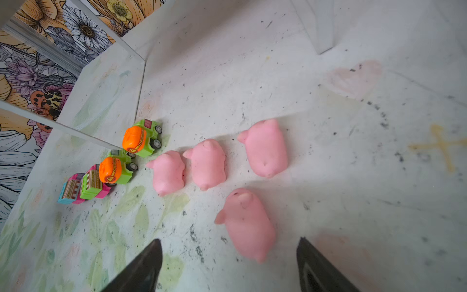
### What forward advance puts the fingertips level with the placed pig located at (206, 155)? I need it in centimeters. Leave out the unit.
6.6

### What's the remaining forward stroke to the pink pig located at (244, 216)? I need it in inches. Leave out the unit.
0.8

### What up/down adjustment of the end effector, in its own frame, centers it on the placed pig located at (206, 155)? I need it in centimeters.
up 2.2

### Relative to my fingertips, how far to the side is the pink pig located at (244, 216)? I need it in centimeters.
right 1.1

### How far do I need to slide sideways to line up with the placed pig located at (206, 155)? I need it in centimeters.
left 1.8

